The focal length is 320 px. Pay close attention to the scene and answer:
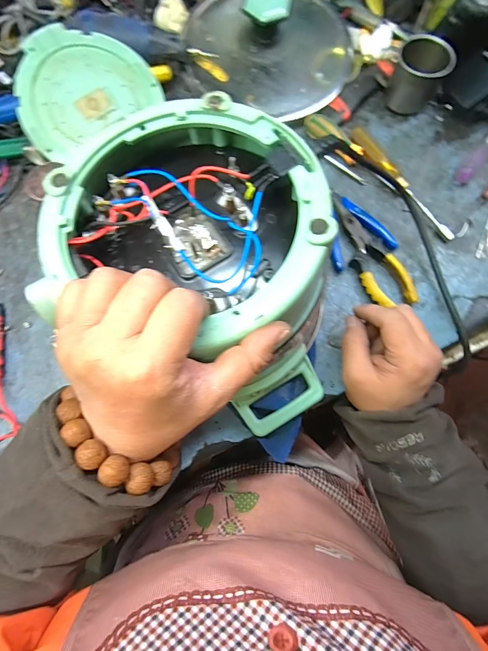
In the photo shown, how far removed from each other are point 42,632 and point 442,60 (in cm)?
71.5

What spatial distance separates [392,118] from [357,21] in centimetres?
18.7

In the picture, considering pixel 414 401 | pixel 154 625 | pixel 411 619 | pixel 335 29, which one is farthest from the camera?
pixel 335 29

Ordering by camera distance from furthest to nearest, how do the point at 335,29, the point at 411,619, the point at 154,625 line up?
the point at 335,29, the point at 411,619, the point at 154,625

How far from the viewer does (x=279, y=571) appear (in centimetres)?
23.1

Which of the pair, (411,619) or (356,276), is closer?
(411,619)

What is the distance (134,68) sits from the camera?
0.434 meters

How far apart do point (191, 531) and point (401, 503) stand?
208 mm

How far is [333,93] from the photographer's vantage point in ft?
1.475

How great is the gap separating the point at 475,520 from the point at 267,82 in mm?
559

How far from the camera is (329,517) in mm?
334

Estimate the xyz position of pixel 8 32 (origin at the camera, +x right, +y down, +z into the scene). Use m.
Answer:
(-0.344, -0.429, 0.474)

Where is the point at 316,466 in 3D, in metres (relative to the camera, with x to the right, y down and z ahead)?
(0.100, 0.195, 0.448)

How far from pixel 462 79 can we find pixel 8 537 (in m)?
0.711

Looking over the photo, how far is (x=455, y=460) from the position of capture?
0.308 meters

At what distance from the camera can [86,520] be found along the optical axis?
0.204 metres

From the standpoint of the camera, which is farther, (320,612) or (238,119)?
(238,119)

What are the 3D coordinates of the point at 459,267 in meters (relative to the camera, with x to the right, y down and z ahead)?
(0.262, -0.070, 0.394)

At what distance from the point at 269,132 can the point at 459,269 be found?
0.289 metres

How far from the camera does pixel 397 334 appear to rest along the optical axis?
29.3 cm

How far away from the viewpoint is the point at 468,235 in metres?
0.404

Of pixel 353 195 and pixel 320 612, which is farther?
pixel 353 195

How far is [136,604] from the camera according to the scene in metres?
0.212
